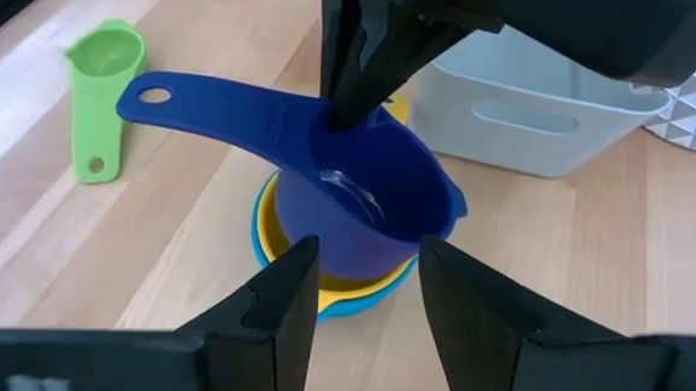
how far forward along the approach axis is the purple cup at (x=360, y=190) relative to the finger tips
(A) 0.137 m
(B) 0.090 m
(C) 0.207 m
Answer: (B) 0.090 m
